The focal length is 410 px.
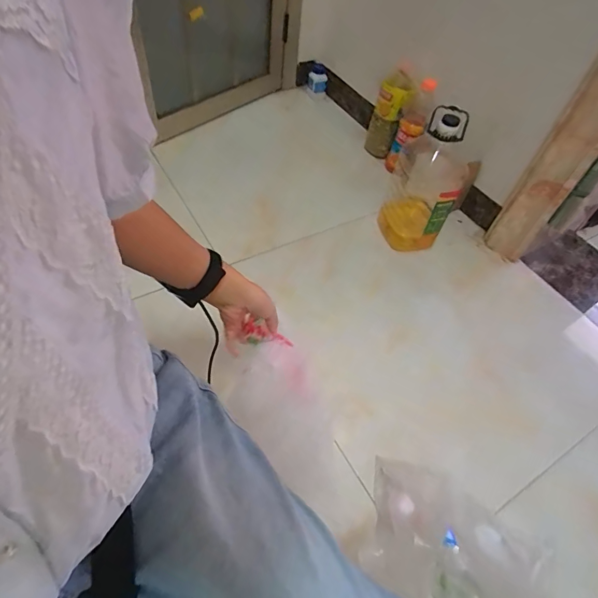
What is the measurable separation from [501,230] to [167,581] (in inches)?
47.79

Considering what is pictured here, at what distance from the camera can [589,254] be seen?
1247 mm

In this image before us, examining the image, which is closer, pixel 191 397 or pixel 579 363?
pixel 191 397

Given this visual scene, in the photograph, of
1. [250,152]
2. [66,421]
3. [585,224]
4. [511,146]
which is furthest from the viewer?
[250,152]

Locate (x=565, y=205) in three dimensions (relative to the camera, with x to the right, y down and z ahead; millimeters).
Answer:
(691, -243, 1060)

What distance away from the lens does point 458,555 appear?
706mm

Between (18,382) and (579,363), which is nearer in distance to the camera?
(18,382)

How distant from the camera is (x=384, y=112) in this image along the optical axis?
53.24 inches

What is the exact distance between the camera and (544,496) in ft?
2.791

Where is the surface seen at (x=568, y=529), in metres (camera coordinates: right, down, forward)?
(0.542, 0.465, 0.823)

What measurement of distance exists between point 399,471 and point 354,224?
732 mm

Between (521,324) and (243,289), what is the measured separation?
0.828 meters

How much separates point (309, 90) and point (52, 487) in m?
1.784

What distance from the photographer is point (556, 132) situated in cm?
99.9

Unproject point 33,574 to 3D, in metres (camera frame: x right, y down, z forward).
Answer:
(-0.160, 0.166, 0.246)

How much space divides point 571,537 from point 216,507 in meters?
0.840

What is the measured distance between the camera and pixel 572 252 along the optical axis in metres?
1.249

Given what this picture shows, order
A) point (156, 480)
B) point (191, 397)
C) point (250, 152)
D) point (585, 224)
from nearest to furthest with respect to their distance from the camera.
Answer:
point (156, 480)
point (191, 397)
point (585, 224)
point (250, 152)

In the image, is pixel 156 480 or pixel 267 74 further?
pixel 267 74

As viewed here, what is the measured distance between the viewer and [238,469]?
369 mm

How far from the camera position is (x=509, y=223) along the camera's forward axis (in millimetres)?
1191

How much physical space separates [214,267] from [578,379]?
930 mm

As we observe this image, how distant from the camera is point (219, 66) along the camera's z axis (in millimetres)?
1457
